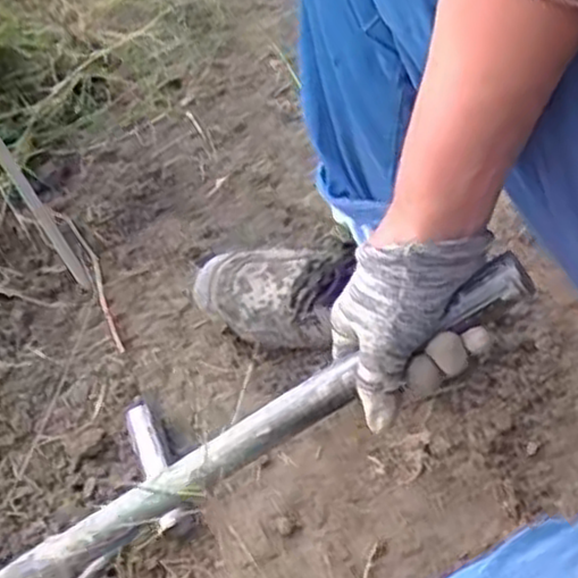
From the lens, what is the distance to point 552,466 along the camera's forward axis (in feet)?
2.132

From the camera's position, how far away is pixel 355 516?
0.627 meters

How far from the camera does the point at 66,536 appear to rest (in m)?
0.544

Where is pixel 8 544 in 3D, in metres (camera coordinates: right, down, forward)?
(-0.228, 0.208, 0.645)

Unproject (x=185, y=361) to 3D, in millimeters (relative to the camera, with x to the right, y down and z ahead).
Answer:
(-93, 66, 728)

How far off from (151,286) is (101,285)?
0.154 ft

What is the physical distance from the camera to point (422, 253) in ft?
1.390

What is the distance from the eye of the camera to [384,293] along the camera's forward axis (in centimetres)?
43.4

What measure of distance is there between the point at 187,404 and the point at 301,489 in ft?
0.430

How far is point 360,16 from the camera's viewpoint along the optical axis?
1.590ft

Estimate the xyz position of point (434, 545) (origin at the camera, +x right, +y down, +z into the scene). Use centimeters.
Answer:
(11.1, 19.7, 61.4)

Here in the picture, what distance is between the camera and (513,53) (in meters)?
0.399

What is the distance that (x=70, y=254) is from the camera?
2.582 ft

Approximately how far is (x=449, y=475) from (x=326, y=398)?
0.690ft

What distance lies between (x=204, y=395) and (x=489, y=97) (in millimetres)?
390

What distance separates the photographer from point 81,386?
28.69 inches

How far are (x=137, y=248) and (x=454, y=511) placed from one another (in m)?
0.390
